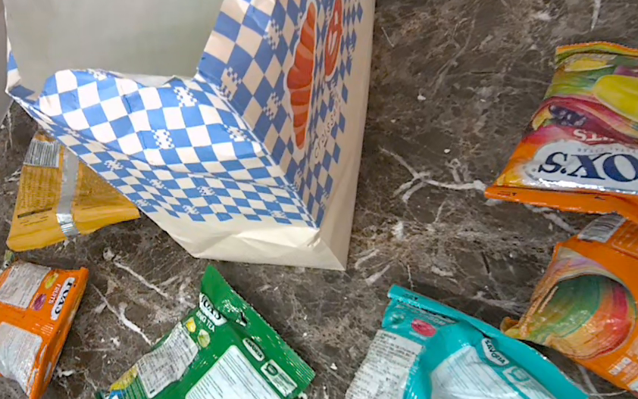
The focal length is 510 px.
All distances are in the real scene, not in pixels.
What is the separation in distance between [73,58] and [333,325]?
0.287 metres

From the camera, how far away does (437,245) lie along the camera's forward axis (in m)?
0.448

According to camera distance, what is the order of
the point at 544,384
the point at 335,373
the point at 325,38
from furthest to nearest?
the point at 335,373
the point at 544,384
the point at 325,38

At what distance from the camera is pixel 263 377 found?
1.362 ft

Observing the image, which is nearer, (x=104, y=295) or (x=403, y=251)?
(x=403, y=251)

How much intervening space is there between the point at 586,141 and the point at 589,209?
0.053 meters

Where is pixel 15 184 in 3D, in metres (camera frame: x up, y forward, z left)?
(0.018, 0.607, 0.404)

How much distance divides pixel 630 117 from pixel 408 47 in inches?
7.52

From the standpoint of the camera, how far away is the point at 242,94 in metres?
0.243

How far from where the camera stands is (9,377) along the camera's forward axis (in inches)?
18.30

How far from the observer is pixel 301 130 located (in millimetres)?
308

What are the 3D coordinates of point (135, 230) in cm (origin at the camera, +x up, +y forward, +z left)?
(-3.2, 53.2, 20.4)

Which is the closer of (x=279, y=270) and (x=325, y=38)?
(x=325, y=38)

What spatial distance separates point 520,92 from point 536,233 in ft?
0.387

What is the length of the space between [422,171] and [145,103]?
28.7 centimetres

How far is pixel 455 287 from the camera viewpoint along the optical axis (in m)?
0.432

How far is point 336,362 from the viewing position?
1.418 feet

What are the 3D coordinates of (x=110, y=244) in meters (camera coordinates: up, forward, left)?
(-0.048, 0.532, 0.234)

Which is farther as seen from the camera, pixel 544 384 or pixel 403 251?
pixel 403 251

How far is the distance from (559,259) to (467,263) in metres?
0.068

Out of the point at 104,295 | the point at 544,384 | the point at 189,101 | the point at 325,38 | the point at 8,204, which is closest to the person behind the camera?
the point at 189,101

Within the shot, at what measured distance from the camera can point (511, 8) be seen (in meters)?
0.515

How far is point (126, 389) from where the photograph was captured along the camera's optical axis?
17.17 inches
